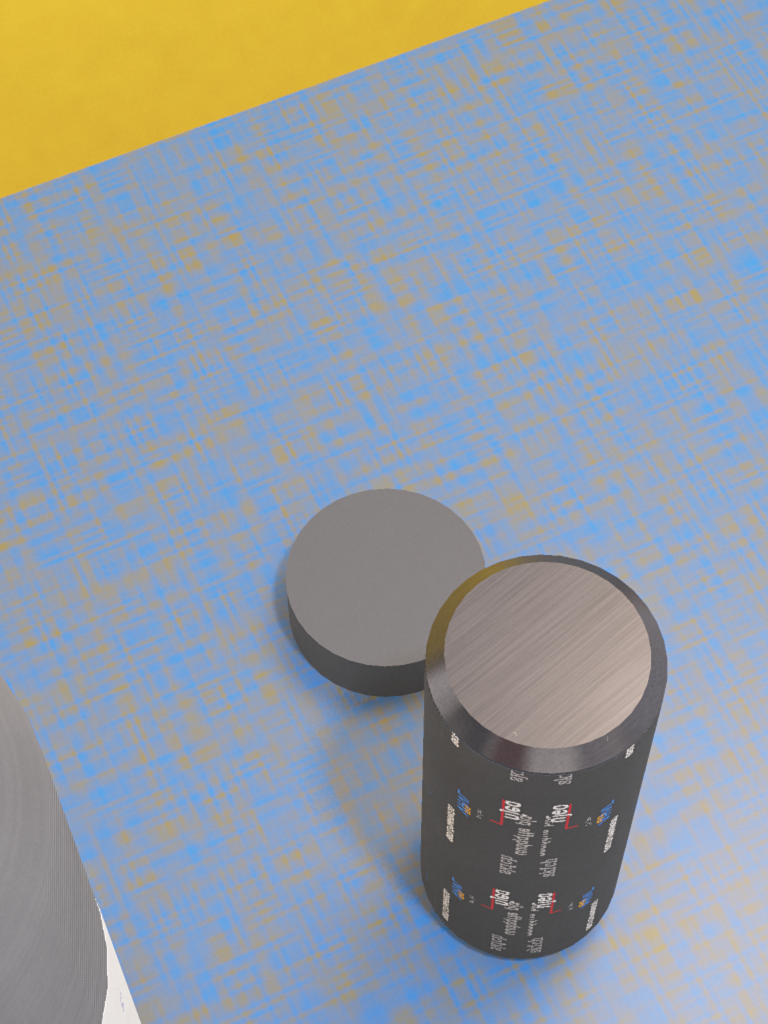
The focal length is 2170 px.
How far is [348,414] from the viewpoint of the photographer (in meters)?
0.660

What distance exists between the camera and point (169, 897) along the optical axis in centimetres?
58.4

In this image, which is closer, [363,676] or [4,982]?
[4,982]

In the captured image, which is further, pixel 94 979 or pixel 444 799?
pixel 444 799

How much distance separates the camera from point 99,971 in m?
0.403

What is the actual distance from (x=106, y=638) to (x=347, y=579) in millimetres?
73

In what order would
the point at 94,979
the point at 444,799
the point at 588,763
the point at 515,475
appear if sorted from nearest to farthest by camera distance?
the point at 94,979
the point at 588,763
the point at 444,799
the point at 515,475

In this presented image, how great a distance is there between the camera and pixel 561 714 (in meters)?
0.464

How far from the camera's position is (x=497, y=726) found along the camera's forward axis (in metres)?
0.463

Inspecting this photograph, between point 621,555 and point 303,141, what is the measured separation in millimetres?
182

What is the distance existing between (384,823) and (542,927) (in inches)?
2.49

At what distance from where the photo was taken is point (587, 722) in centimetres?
46.3

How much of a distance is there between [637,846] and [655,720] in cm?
12.7

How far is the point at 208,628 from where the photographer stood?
2.048ft

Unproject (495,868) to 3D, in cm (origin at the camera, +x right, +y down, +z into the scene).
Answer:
(2.7, 8.5, 51.7)

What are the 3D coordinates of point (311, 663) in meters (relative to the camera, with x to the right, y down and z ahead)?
(-0.021, 0.043, 0.616)

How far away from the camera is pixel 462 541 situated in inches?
24.19
